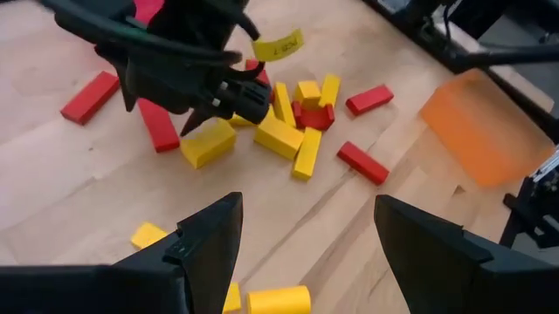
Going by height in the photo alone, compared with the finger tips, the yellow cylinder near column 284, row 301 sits lower.
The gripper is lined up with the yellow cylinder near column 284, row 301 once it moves 0.8 cm to the left and 17.1 cm down.
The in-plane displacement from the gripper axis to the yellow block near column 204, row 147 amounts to 10.1 cm to the left and 4.4 cm down.
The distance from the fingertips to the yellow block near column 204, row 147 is 24.5 cm.
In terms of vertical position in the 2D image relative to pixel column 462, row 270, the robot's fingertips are further up.
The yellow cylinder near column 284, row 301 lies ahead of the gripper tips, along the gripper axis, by 11.7 cm.
